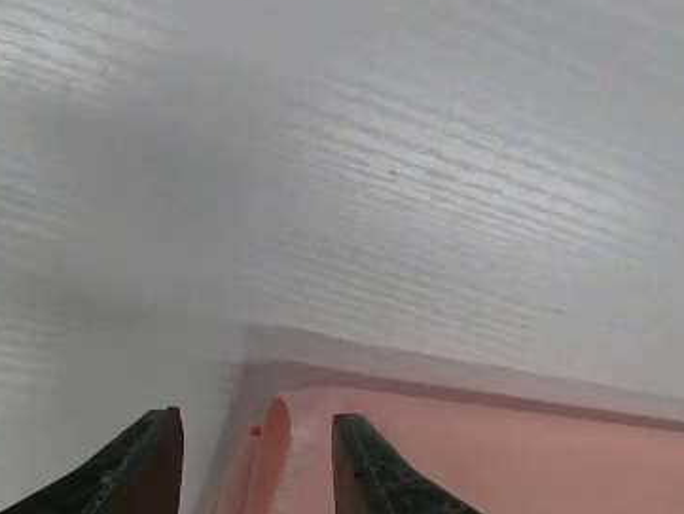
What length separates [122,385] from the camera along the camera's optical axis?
196mm

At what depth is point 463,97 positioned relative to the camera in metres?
0.208

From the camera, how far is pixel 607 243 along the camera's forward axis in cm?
22.9

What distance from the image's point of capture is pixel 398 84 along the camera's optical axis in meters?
0.203

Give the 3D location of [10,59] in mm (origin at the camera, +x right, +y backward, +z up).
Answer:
(-79, -175, 47)

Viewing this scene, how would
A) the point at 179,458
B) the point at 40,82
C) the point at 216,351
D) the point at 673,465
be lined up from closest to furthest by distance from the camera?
the point at 179,458
the point at 40,82
the point at 216,351
the point at 673,465

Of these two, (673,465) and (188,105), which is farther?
(673,465)

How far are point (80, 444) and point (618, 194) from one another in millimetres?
170

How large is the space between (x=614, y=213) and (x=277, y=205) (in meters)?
0.101

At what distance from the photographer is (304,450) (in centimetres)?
20.6

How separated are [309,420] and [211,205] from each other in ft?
0.215

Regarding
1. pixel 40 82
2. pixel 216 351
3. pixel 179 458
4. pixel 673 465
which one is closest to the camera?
pixel 179 458

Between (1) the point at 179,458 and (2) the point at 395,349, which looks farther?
(2) the point at 395,349

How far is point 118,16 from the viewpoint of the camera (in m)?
0.181

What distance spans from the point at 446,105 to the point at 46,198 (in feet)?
0.352

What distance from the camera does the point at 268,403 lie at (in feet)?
0.682

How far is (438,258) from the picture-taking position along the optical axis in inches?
8.45

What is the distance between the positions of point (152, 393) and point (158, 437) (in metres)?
0.081

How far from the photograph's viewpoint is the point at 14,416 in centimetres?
18.9

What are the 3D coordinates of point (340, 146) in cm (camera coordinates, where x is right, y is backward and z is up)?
(-0.1, -20.1, 2.9)

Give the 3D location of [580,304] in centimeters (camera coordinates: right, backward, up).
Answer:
(7.2, -23.0, -1.5)

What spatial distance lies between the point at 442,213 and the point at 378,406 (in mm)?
59

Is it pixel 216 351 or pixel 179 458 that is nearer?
pixel 179 458
